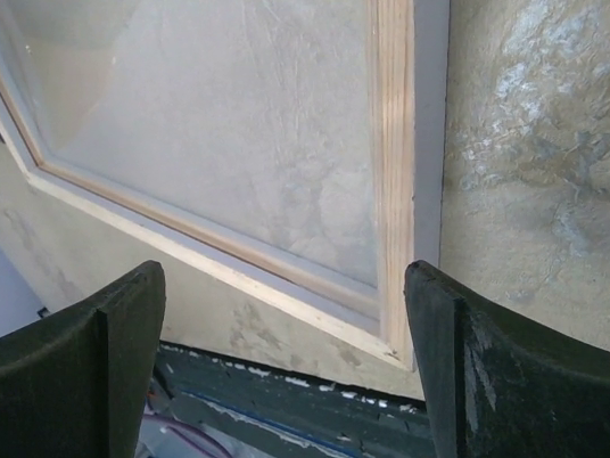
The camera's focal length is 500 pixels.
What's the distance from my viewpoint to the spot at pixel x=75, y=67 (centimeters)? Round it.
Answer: About 27 cm
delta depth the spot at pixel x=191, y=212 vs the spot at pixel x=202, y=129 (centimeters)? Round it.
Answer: About 5 cm
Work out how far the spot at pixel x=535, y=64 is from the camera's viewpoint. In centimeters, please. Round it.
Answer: About 13 cm
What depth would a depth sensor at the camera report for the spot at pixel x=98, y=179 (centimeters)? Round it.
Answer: About 33 cm
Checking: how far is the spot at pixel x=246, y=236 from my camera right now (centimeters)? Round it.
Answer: About 26 cm
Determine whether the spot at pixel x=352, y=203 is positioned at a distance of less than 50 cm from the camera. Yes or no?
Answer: Yes
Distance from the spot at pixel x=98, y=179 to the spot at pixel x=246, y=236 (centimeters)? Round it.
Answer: About 14 cm
